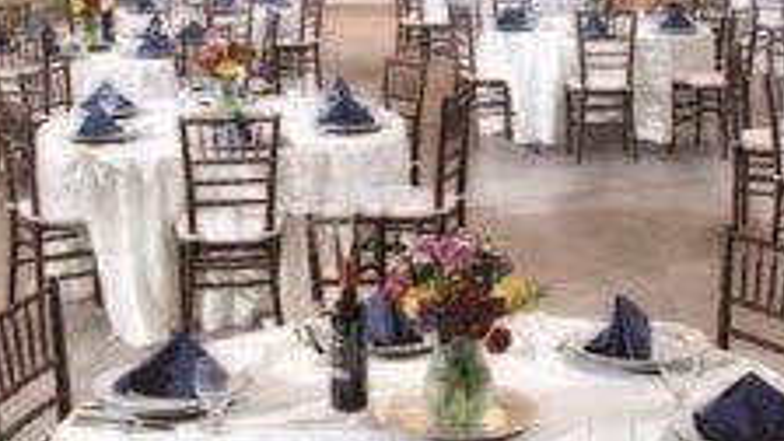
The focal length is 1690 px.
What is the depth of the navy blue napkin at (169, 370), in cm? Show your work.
Opposite edges: (118, 377), (212, 376)
True span: about 20.8 cm
Span in the image = sqrt((212 - 118)^2 + (377 - 376)^2) = 94 px
Depth = focal length * true span / span in the image = 1690 * 20.8 / 94 = 374.0 cm
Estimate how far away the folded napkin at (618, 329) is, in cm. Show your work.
Opposite edges: (621, 294), (622, 360)
True span: about 15.8 cm
Span in the image = sqrt((622 - 621)^2 + (360 - 294)^2) = 66 px
Depth = focal length * true span / span in the image = 1690 * 15.8 / 66 = 404.6 cm
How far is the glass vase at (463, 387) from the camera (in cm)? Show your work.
Opposite edges: (459, 336), (459, 438)
True span: about 21.5 cm
Span in the image = 438 - 336 = 102 px
Depth = focal length * true span / span in the image = 1690 * 21.5 / 102 = 356.2 cm
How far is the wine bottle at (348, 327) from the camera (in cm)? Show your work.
Opposite edges: (348, 260), (348, 413)
True span: about 33.1 cm
Span in the image = 413 - 260 = 153 px
Depth = focal length * true span / span in the image = 1690 * 33.1 / 153 = 365.6 cm
